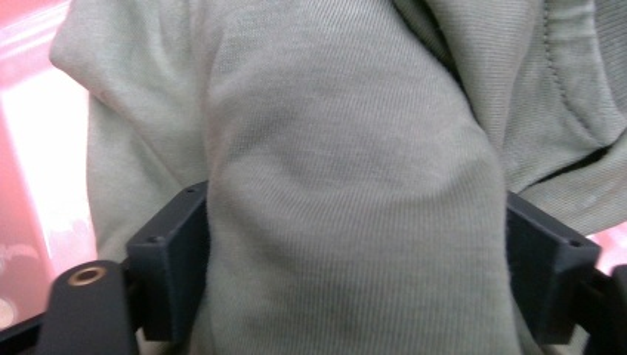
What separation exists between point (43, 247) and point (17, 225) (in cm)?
1.1

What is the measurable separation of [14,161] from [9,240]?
0.033 m

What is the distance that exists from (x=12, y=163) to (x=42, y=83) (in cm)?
3.5

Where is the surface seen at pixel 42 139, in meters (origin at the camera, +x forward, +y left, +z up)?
(0.121, 0.103, 0.014)

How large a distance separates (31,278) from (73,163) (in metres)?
0.041

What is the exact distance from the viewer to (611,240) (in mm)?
98

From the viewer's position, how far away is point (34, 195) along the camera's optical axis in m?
0.115

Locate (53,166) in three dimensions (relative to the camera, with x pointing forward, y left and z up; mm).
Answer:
(118, 97, 4)

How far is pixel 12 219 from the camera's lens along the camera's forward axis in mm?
105

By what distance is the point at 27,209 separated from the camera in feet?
0.366

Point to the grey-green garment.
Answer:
(346, 148)

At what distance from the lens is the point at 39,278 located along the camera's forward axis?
0.343 ft

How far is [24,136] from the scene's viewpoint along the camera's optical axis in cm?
12.1

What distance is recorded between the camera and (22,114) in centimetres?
12.4

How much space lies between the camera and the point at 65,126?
0.123 metres
